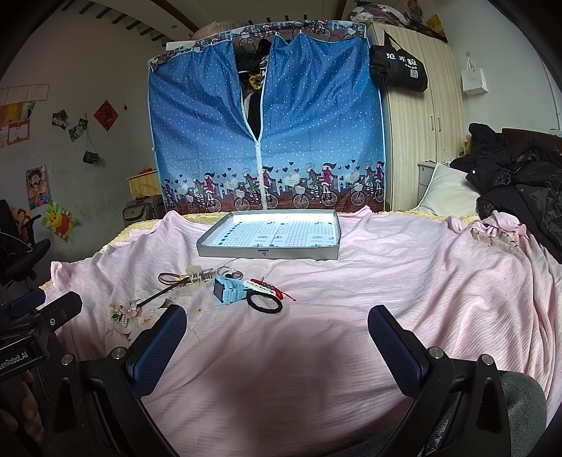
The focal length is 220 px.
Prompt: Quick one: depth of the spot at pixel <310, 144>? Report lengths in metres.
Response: About 1.113 metres

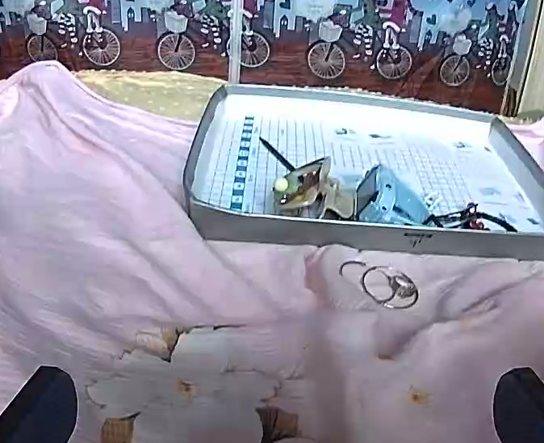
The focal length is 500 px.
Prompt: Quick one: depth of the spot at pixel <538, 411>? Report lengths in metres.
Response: About 0.081 metres

